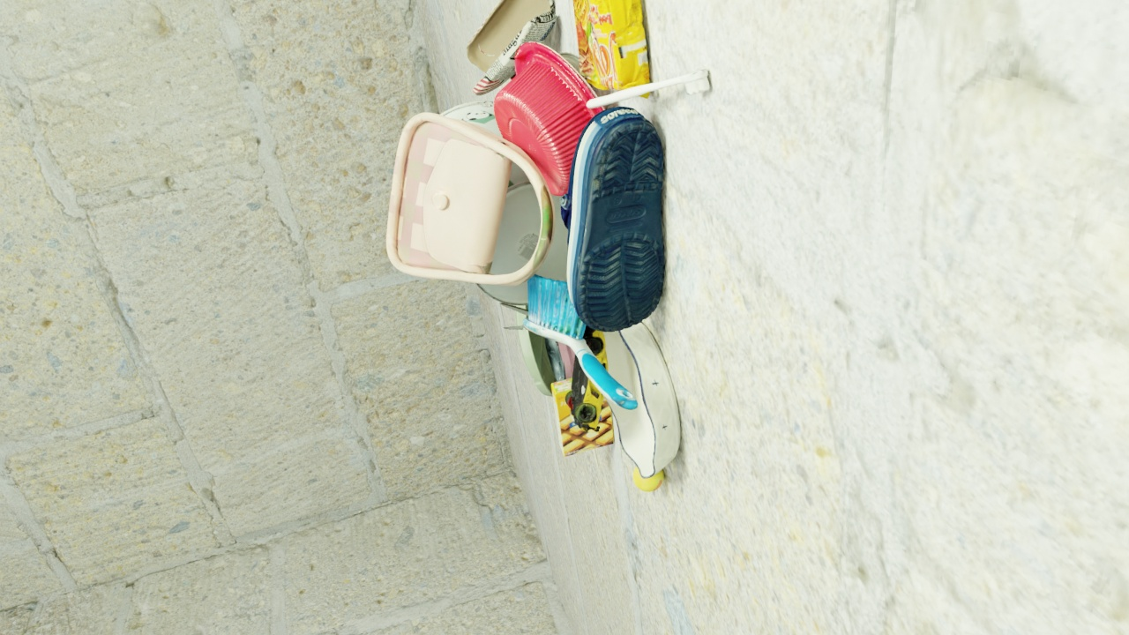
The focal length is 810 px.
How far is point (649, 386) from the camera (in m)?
0.969
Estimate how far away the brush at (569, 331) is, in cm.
93.4
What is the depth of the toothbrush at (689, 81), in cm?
68.9
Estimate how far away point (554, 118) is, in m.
0.882
